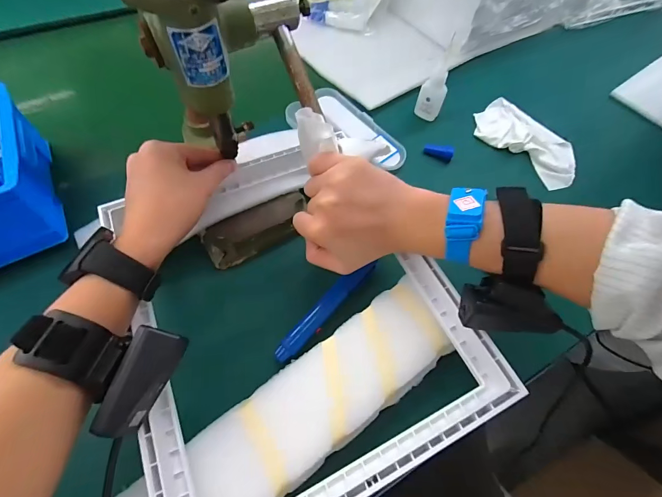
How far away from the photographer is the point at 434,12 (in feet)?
1.840

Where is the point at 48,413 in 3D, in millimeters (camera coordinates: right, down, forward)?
(-167, 97, 213)

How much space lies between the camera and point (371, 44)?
0.579 meters

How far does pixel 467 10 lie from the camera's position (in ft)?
1.712

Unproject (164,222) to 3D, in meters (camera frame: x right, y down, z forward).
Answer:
(-0.132, -0.022, 0.278)

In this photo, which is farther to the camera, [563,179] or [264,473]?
[563,179]

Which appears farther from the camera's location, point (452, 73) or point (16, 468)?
point (452, 73)

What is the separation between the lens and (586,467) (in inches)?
31.33

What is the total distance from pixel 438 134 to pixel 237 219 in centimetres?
33.2

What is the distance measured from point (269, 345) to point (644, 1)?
96.3 cm

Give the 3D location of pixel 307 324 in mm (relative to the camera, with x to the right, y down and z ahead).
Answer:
(-22, 74, 344)

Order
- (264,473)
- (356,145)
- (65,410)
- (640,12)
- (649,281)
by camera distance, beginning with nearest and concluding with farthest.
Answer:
(649,281) → (65,410) → (264,473) → (356,145) → (640,12)

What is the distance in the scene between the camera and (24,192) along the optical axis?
334 millimetres

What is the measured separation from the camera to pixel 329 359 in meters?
0.310

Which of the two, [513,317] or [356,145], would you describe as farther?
[356,145]

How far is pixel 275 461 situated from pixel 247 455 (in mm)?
23

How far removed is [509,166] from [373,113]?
213 millimetres

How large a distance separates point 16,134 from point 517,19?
709mm

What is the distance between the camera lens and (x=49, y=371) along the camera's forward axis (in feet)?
0.710

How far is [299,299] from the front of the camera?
384mm

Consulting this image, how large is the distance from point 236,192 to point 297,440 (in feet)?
0.818

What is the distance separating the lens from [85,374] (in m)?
0.233

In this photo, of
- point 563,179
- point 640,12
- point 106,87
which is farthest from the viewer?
point 106,87
